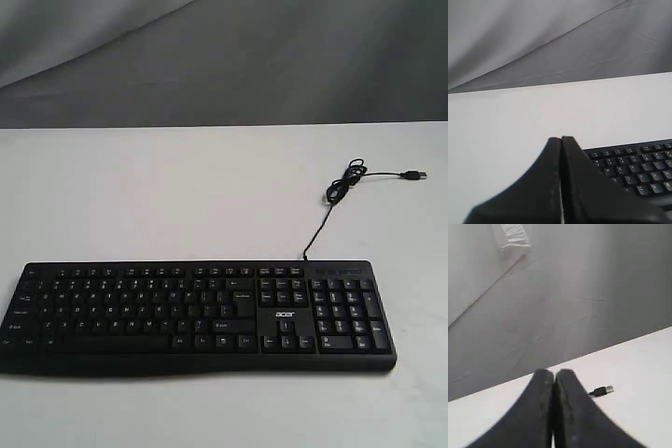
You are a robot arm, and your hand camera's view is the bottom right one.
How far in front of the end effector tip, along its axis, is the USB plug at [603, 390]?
35.4 centimetres in the pointing direction.
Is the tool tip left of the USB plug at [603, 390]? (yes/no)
yes
